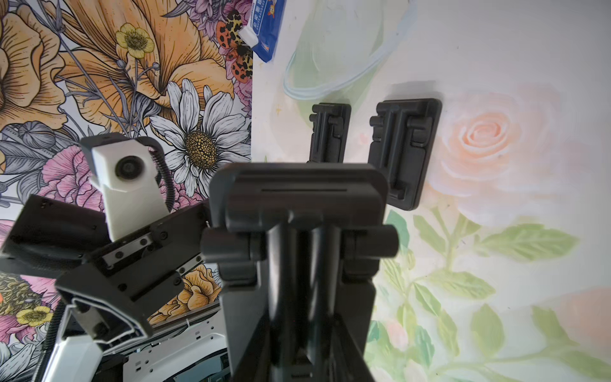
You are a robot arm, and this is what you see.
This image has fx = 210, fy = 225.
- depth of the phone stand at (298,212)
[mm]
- Around 70 millimeters
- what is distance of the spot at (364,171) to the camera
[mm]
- Around 85 millimeters
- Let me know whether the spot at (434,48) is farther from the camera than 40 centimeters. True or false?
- False
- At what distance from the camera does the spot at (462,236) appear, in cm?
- Around 21.9 centimeters
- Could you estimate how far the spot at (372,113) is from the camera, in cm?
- Around 28.7 centimeters
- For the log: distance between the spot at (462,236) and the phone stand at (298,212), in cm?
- Around 22.6 centimeters
